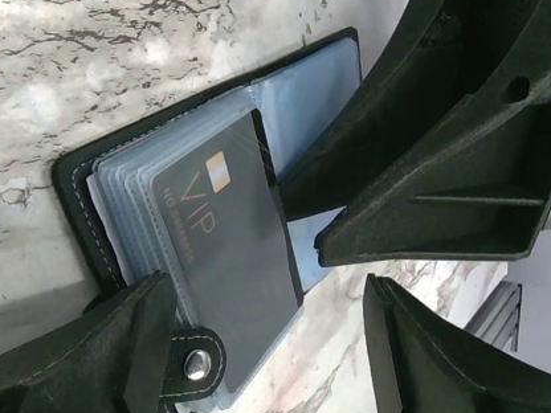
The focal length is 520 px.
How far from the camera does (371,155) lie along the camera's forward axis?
0.681ft

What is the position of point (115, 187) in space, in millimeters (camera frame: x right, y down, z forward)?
(-42, -5, 138)

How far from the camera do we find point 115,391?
3.94 inches

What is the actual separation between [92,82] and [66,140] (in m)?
0.018

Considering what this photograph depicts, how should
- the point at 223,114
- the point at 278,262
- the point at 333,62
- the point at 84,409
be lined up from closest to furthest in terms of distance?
1. the point at 84,409
2. the point at 223,114
3. the point at 278,262
4. the point at 333,62

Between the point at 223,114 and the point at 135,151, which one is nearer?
the point at 135,151

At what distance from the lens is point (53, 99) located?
0.135 metres

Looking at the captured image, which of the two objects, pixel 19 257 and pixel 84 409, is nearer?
pixel 84 409

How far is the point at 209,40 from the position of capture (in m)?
0.176

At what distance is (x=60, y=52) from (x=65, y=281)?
0.061 m

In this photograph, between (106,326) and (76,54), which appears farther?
(76,54)

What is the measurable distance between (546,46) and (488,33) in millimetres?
44

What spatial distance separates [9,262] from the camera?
0.430ft

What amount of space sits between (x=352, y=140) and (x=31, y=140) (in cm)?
11.4

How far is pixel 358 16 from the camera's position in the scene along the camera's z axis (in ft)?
0.822

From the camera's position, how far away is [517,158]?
0.183m

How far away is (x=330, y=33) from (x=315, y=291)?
12.0 cm

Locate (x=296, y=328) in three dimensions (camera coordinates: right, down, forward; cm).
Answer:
(1.0, 5.7, 24.2)

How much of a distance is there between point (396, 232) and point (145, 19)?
4.15 inches

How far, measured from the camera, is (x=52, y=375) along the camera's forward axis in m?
0.076

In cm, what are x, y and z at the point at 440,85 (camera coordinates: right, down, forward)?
(6.6, -4.9, 20.7)

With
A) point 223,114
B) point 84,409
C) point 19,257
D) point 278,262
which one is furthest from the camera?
point 278,262

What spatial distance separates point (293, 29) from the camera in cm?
21.2
